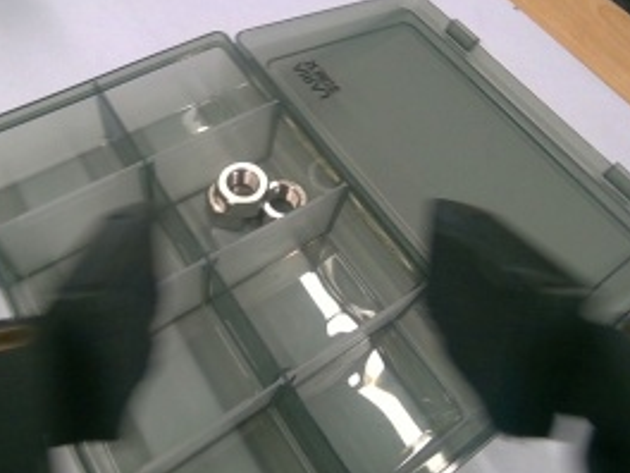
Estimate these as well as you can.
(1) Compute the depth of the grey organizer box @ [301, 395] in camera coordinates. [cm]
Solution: 20.1 cm.
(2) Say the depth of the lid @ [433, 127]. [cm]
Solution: 27.1 cm.
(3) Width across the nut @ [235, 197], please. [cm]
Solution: 2.2 cm.
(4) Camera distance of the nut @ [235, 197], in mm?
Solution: 217 mm.
